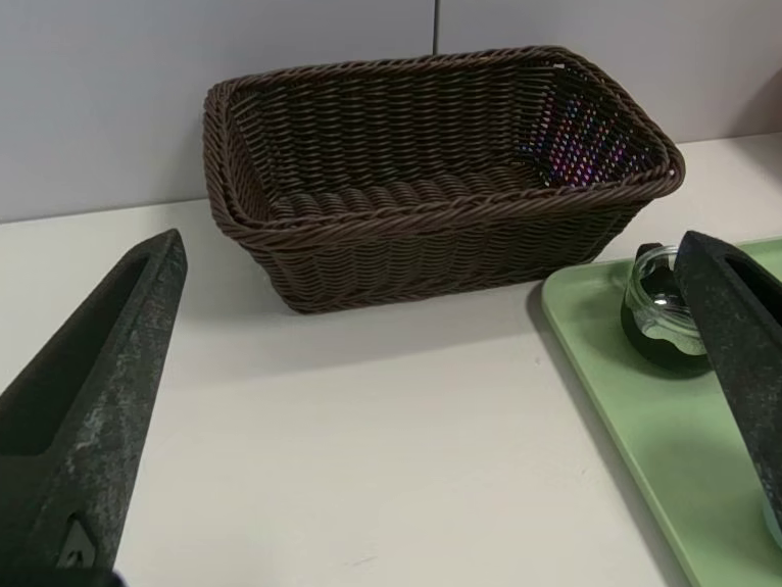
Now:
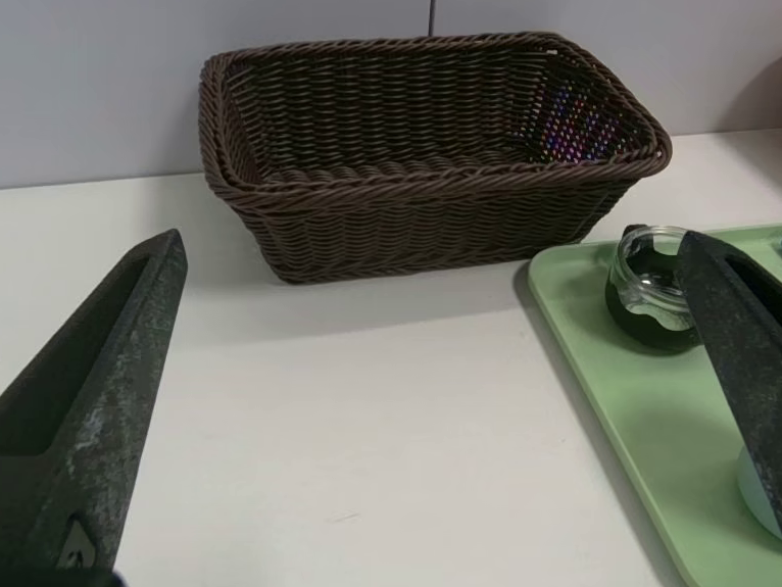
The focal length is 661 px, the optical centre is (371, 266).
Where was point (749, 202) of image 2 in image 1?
[765, 212]
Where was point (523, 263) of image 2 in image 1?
[535, 285]
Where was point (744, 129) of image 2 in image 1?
[758, 133]
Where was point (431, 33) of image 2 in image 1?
[435, 49]
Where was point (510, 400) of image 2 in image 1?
[528, 431]
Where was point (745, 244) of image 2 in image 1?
[761, 256]
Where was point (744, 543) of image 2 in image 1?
[772, 578]
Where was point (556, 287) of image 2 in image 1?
[570, 309]
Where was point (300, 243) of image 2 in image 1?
[310, 275]
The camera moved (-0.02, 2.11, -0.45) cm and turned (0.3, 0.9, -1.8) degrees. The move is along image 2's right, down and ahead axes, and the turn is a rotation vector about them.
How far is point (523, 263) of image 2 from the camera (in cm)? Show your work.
Same point in image 1: (535, 285)
Lens distortion: small
Corrected for the turn = (535, 285) rotated by (-0.3, -0.9, 1.8) degrees = (523, 293)
Disparity in y = 293 - 263 = 30 px
Pixels from centre = 293 - 266 = 27 px
Depth = (focal length * move down - pixels from centre * move ahead) / disparity = (661 * 2.11 - 27 * (-0.45)) / 30 = (1394.71 - (-12.15)) / 30 = 1406.86 / 30 = 46.9 cm
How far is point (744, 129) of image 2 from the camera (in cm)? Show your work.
Same point in image 1: (758, 133)
Lens distortion: small
Corrected for the turn = (758, 133) rotated by (-0.3, -0.9, 1.8) degrees = (748, 150)
Disparity in y = 150 - 129 = 21 px
Pixels from centre = 150 - 266 = -116 px
Depth = (focal length * move down - pixels from centre * move ahead) / disparity = (661 * 2.11 - (-116) * (-0.45)) / 21 = (1394.71 - 52.2) / 21 = 1342.51 / 21 = 63.9 cm
